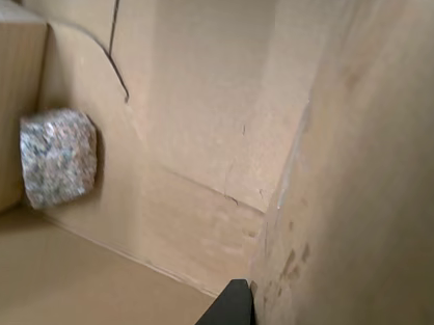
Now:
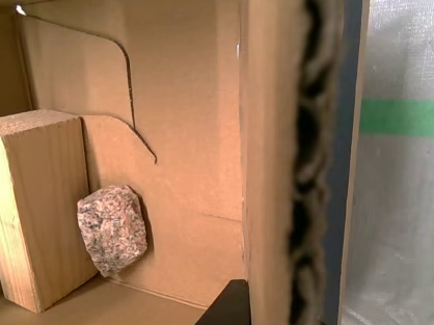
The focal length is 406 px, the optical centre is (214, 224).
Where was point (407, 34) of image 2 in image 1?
out of view
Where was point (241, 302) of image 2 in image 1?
on the gripper
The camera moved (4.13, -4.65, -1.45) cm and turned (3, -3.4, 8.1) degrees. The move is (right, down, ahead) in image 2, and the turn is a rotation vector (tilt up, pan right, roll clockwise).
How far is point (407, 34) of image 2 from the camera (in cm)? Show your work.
In image 1: out of view, so can't triangulate
Estimated depth: about 21.3 cm
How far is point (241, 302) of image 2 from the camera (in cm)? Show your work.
In image 1: it moves with the camera, so can't triangulate
Estimated depth: about 8.9 cm
